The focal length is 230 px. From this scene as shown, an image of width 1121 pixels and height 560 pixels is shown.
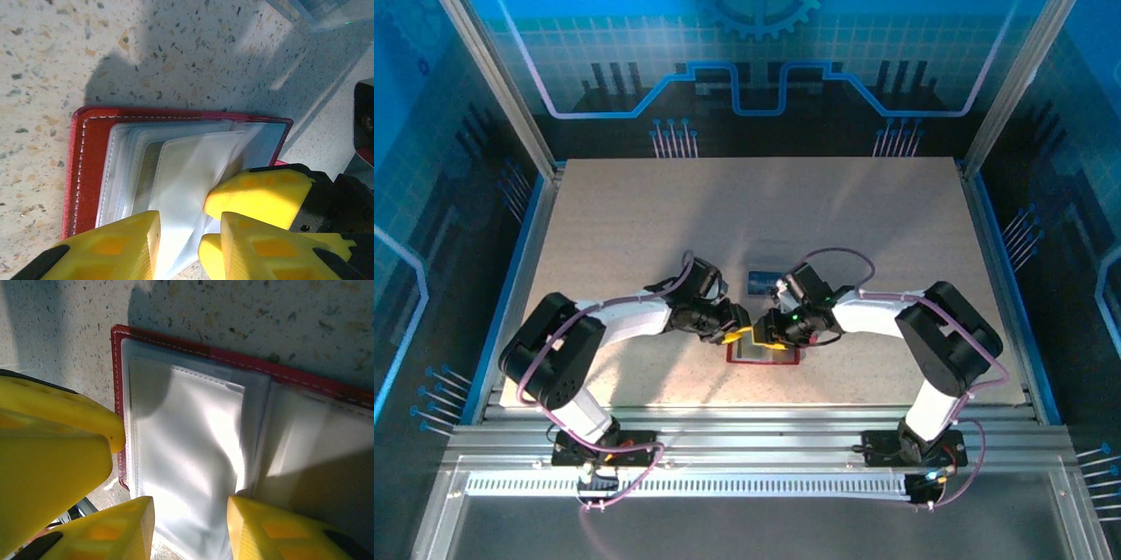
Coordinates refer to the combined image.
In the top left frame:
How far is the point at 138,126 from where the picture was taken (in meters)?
0.085

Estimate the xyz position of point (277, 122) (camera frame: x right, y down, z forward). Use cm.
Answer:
(6.6, -1.2, 16.5)

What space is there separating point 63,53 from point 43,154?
0.033 meters

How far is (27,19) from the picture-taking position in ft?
0.185

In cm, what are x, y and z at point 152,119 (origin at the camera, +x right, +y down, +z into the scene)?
(-1.4, -0.8, 9.1)

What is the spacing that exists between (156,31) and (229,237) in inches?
2.96

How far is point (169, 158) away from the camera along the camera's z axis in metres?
0.098

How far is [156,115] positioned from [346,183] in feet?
0.393

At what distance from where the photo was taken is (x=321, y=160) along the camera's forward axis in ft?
1.097

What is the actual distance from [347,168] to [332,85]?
464mm

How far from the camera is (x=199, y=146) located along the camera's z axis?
0.363 ft

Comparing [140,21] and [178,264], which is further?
[178,264]

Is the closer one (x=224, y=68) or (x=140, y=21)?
(x=140, y=21)

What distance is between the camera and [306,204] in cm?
13.4

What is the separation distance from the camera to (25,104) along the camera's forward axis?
64 millimetres

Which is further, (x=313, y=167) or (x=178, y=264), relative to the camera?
(x=313, y=167)

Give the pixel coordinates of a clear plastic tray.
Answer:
(327, 12)

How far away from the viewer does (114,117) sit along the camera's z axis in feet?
0.260
